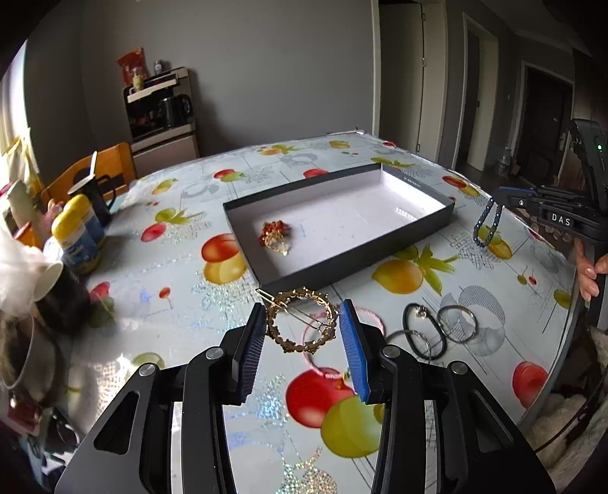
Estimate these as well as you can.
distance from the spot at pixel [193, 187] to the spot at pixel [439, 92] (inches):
94
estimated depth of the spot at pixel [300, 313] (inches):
9
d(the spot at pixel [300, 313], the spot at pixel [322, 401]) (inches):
3
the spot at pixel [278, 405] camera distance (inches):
6
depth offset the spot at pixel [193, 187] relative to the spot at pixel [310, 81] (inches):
-31
